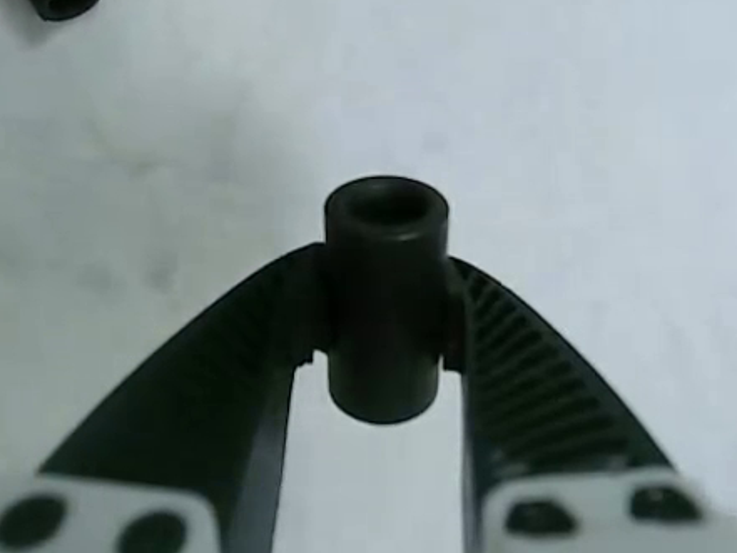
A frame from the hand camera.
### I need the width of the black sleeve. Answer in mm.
21 mm

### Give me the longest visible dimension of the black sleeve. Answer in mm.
44 mm

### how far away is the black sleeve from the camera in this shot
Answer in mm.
123 mm

